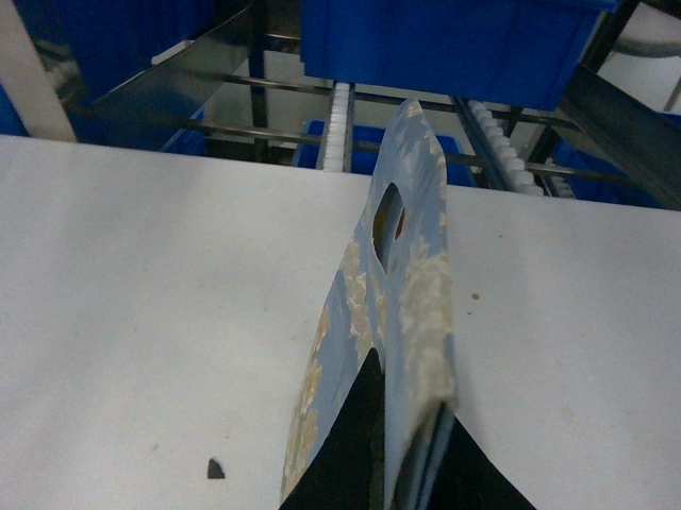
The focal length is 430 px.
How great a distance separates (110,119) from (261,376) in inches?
12.33

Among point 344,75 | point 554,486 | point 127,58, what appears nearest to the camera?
point 554,486

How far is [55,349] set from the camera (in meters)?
0.23

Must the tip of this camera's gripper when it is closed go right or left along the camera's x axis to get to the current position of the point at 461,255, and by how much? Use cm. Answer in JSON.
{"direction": "right", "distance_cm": 7.1}

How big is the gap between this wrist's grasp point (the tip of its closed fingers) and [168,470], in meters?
0.16

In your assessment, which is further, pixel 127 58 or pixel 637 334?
pixel 127 58

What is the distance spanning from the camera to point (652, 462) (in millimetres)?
226

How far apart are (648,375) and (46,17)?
457mm

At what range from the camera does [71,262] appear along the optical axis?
0.27m

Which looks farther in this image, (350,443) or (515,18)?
(515,18)

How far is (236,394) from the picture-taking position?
226 mm

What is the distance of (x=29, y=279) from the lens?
25.7 cm

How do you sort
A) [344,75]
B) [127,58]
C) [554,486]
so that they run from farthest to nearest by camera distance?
[344,75]
[127,58]
[554,486]

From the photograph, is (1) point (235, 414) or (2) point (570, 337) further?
(2) point (570, 337)

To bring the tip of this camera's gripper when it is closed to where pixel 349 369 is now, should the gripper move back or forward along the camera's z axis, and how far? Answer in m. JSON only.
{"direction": "forward", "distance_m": 0.029}

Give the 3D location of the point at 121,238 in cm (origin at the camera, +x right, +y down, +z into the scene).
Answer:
(-15.1, -1.9, 28.3)

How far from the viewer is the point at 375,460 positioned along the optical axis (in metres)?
0.07

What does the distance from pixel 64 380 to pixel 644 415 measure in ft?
1.04

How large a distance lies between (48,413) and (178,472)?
73mm

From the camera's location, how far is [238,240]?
291 millimetres

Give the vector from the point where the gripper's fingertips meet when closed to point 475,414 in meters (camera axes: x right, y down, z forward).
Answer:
(0.060, 0.058, 0.131)

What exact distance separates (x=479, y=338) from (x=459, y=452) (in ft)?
0.67

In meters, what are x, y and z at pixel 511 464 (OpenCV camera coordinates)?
(0.084, 0.102, 0.220)

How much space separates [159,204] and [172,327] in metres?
0.10

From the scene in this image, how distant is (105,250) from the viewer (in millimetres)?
276

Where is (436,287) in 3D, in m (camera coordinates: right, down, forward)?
(0.015, 0.004, 0.073)

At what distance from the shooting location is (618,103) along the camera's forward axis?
673mm
